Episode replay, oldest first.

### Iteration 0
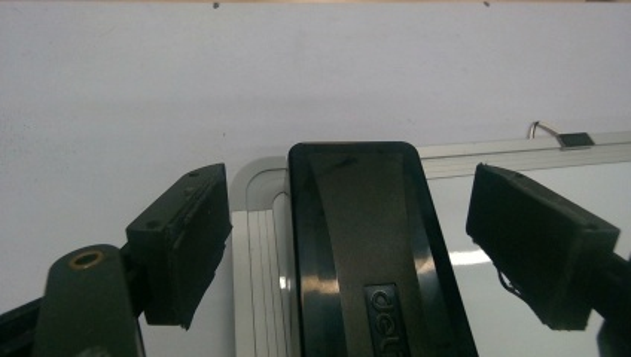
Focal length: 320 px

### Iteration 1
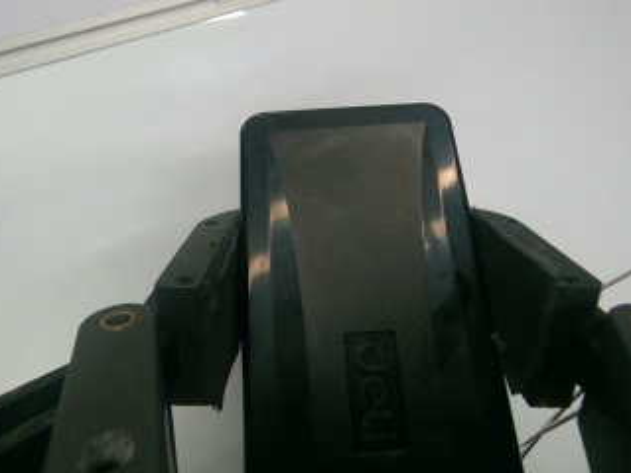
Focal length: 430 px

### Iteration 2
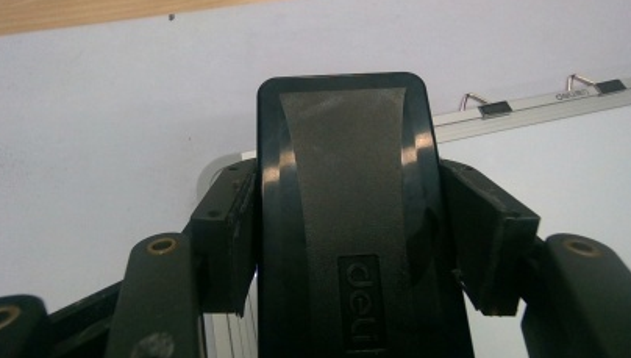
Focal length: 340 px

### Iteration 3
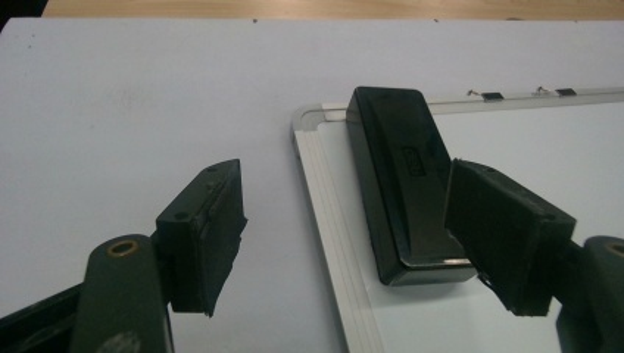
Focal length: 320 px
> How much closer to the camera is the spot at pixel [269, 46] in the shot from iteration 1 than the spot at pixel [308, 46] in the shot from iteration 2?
0.055m
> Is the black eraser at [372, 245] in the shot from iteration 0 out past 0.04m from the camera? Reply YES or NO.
YES
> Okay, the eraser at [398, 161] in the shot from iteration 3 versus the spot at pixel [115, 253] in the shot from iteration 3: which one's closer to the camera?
the spot at pixel [115, 253] in the shot from iteration 3
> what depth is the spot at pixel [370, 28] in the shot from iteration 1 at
0.192m
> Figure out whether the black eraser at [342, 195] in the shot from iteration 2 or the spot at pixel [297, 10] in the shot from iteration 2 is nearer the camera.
the black eraser at [342, 195] in the shot from iteration 2
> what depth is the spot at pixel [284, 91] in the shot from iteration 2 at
0.096m
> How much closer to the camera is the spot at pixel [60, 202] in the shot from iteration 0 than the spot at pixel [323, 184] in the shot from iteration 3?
0.062m
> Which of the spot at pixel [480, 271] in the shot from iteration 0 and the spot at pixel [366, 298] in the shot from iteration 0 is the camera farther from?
the spot at pixel [480, 271] in the shot from iteration 0
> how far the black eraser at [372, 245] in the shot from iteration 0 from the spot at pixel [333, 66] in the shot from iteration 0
0.130m
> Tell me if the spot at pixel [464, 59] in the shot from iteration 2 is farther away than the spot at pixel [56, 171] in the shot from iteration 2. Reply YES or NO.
YES
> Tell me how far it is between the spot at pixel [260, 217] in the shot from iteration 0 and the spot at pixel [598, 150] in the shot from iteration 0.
0.177m
